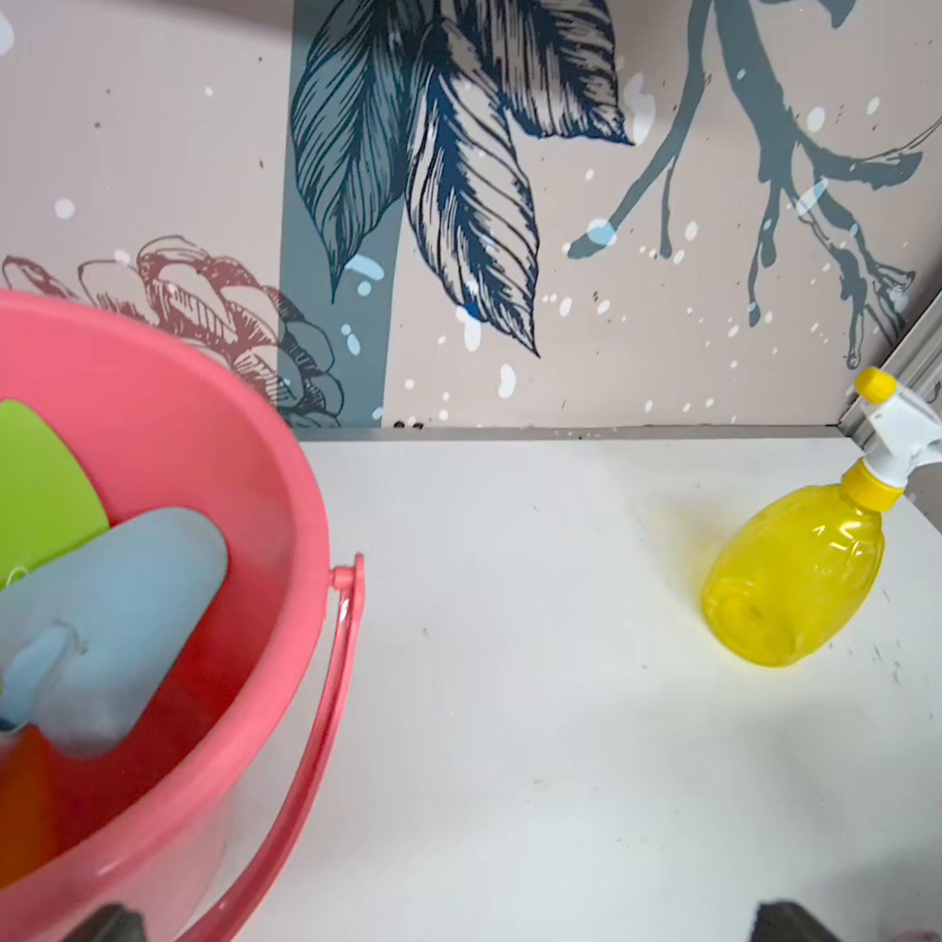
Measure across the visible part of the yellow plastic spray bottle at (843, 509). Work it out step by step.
Actual size ~ 18.2 cm
Edge pixels: (734, 651), (926, 404)
Apparent size = sqrt((926 - 734)**2 + (651 - 404)**2) = 313 px
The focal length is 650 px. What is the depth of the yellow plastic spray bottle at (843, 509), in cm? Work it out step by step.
Distance = focal length * actual size / apparent size = 650 * 18.2 / 313 = 37.8 cm
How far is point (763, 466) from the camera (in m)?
0.632
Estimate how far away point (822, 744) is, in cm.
42.8
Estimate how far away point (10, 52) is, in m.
0.336
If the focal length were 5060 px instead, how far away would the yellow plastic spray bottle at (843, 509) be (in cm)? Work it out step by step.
Distance = focal length * actual size / apparent size = 5060 * 18.2 / 313 = 294.2 cm
